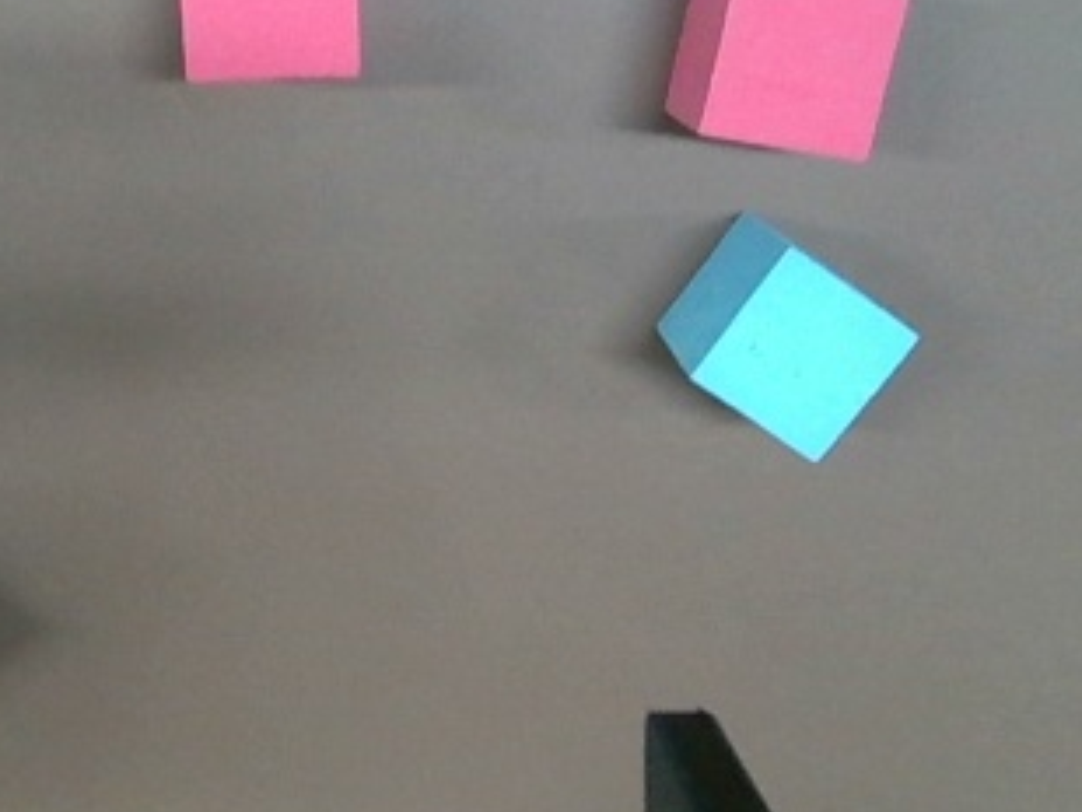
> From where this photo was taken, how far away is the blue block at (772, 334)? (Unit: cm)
47.3
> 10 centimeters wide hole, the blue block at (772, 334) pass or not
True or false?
true
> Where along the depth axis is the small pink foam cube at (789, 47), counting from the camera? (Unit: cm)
45.3
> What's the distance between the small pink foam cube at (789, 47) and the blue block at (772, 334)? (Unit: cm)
10.0
